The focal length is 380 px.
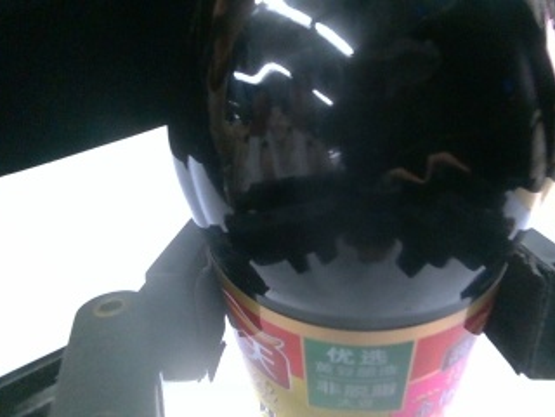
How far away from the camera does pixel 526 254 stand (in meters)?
0.075

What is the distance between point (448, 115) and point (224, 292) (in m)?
0.055

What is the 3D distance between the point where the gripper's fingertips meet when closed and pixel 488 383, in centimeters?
13.1

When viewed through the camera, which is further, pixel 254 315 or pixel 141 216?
pixel 141 216

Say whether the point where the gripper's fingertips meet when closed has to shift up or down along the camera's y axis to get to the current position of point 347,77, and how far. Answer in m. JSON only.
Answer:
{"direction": "up", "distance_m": 0.022}

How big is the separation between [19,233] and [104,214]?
0.063 meters

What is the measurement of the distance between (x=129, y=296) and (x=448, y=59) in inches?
2.51

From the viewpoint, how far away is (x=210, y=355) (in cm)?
8.3

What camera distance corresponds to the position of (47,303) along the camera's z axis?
253mm

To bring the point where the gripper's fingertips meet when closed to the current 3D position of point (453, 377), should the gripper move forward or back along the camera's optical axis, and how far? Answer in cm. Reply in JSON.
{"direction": "back", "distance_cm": 3.6}

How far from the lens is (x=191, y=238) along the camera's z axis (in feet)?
0.294

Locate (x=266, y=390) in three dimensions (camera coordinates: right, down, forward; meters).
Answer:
(-0.002, 0.040, 0.084)

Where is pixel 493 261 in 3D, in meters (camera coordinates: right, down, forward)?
(0.036, 0.009, 0.059)

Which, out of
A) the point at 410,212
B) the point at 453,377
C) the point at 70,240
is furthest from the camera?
the point at 70,240

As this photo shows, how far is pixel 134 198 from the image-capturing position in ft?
1.146

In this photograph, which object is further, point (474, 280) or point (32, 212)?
point (32, 212)

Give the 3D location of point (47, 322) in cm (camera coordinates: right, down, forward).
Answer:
(-13.7, 6.8, 23.9)

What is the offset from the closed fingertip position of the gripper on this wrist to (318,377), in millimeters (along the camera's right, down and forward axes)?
(-12, 25, -40)

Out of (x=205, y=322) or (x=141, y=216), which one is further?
(x=141, y=216)

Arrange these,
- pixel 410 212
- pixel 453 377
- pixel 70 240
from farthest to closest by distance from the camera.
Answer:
pixel 70 240, pixel 453 377, pixel 410 212

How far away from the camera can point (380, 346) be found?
63 mm

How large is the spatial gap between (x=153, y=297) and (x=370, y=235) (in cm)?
4.2

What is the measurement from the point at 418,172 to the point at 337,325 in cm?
2.9

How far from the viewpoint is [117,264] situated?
0.909 ft

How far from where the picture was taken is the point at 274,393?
82 mm

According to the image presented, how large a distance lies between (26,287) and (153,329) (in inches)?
9.64

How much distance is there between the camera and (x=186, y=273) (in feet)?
0.254
